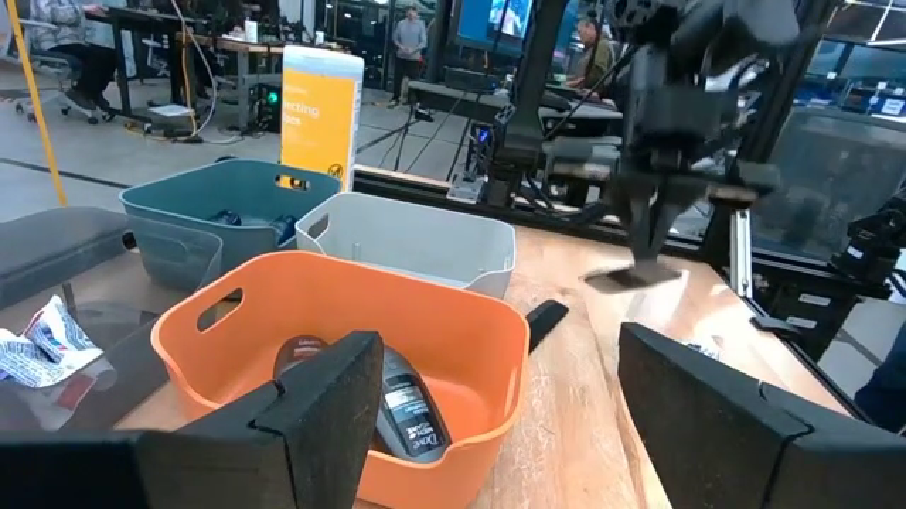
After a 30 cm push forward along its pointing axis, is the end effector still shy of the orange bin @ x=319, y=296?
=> no
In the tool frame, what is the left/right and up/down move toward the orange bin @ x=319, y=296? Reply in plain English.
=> Go 11.8 cm left and 9.3 cm down.
